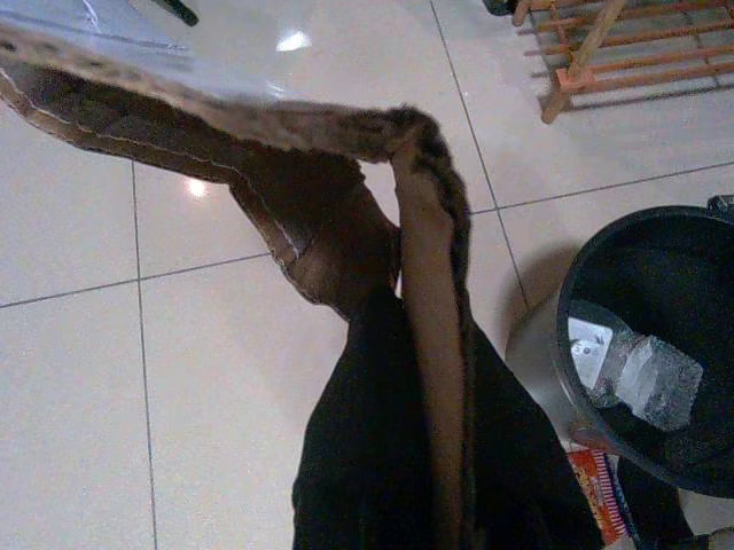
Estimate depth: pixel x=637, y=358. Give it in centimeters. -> Roughly 58.1cm.
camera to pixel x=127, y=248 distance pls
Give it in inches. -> Roughly 27.0in.
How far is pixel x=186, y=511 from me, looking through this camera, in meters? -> Roughly 0.590m.
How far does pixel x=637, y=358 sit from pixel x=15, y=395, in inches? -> Roughly 32.5in.
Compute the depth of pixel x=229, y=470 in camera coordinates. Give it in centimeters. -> Roughly 60.3cm.
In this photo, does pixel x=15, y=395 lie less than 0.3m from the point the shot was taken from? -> No.
